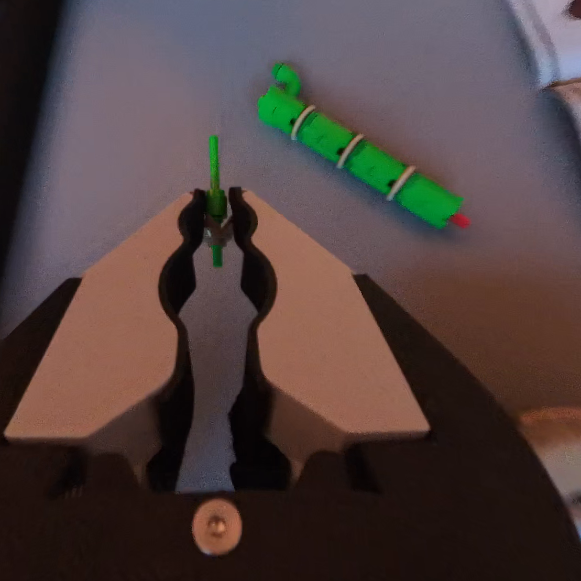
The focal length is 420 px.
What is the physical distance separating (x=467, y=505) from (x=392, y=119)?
182 millimetres

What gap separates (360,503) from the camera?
5.9 cm

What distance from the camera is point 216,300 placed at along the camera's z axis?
190 millimetres

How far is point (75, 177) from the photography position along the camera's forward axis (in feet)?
0.652

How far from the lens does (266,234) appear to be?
0.359 feet

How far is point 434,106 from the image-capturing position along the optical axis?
0.207 m

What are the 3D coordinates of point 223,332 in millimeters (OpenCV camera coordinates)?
(-31, 17, 188)

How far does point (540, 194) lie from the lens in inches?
7.86

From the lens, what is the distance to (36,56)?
0.655 ft

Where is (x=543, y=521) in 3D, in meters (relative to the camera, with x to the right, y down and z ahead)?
(0.031, 0.028, 0.065)

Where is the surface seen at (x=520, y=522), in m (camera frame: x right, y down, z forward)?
(0.028, 0.028, 0.064)

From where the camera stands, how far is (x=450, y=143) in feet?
0.668

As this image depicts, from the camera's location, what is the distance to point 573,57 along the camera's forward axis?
206 mm
